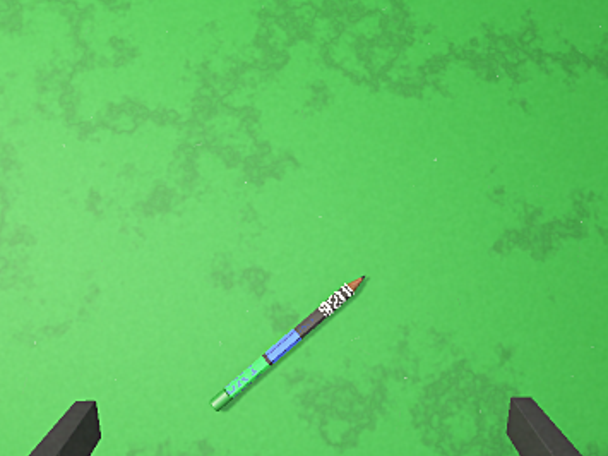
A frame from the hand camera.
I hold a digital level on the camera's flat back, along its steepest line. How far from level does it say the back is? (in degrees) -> 11 deg
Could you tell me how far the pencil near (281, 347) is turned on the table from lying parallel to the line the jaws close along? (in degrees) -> 40 deg
